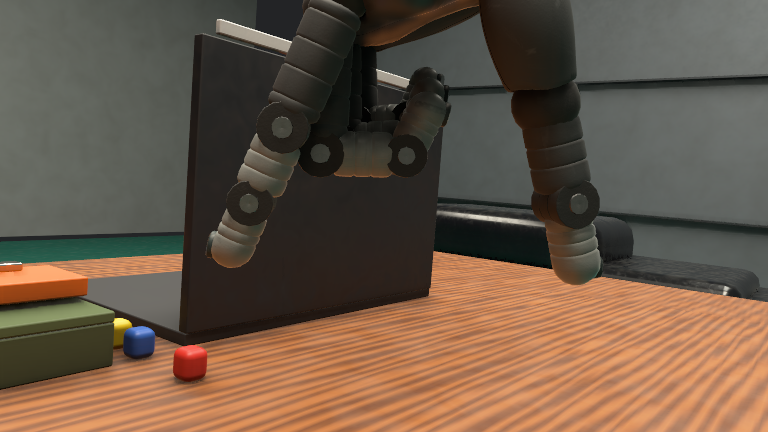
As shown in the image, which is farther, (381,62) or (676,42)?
(381,62)

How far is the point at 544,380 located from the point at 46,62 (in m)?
7.915

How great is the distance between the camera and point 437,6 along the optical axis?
182 mm

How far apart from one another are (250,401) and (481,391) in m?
0.204

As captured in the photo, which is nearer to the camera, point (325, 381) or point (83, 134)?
point (325, 381)

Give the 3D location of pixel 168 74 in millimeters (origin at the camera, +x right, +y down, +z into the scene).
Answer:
(-3026, -1987, 8296)

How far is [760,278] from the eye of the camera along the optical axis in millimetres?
5192

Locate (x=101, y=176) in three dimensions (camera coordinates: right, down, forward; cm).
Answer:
(-366.7, -51.3, 767.0)

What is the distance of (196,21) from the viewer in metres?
8.573

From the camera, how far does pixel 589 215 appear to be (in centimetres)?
19.8

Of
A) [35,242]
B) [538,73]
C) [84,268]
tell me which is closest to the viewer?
[538,73]

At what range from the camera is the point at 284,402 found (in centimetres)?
47.4

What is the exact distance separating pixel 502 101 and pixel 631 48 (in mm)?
1430

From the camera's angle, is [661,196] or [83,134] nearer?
[661,196]

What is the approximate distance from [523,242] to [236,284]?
252.8 centimetres

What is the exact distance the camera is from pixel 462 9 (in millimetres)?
229

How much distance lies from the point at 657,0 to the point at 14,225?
7384 millimetres

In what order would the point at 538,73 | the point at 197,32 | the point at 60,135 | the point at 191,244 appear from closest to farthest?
the point at 538,73 → the point at 191,244 → the point at 60,135 → the point at 197,32

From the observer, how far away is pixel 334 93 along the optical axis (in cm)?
19.6

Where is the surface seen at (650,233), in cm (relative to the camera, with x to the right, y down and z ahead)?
(258.5, 17.0, 573.1)

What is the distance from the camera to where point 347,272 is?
0.789 meters

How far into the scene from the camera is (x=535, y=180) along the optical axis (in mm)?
201

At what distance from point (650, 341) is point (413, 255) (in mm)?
349
